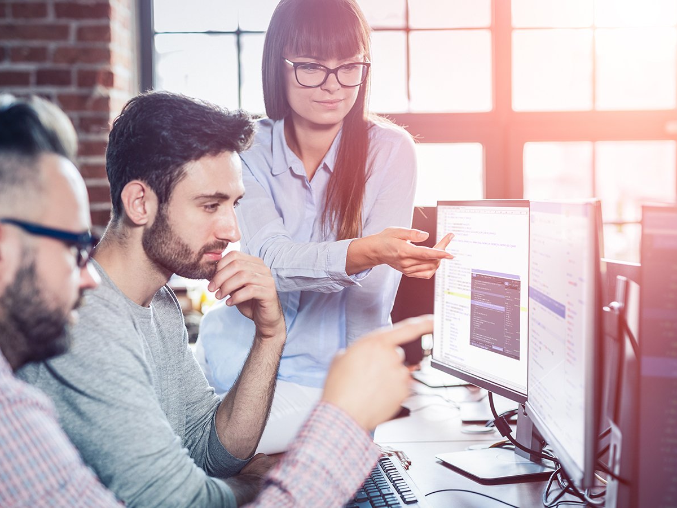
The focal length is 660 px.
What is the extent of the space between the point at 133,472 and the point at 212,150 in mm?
616

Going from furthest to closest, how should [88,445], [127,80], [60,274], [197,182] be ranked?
[127,80] > [197,182] > [88,445] > [60,274]

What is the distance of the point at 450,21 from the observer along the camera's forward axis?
297 centimetres

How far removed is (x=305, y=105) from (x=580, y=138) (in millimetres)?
1763

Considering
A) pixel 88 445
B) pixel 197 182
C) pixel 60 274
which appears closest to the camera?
pixel 60 274

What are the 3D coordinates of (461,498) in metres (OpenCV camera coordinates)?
(0.23, 0.45, 1.22)

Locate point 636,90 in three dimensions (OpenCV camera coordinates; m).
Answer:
(1.35, -0.74, 3.01)

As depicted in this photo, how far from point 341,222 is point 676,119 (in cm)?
201

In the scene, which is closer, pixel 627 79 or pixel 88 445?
pixel 88 445

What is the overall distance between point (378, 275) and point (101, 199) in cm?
125

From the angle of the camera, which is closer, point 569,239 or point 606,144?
point 569,239

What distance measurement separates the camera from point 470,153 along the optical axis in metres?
3.01

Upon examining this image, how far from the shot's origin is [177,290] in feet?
9.33

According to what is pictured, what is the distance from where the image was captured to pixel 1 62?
2417 mm

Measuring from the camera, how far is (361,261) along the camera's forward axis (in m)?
1.52

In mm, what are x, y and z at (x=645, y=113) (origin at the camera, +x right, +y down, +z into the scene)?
(1371, -627, 2967)

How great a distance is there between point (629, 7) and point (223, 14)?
1814 millimetres

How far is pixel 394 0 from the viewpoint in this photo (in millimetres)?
2946

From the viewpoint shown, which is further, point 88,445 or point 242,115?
point 242,115

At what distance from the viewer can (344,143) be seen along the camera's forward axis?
5.84 ft

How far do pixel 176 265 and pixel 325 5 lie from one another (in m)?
0.79

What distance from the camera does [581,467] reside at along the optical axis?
0.91m

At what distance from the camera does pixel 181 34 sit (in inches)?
114
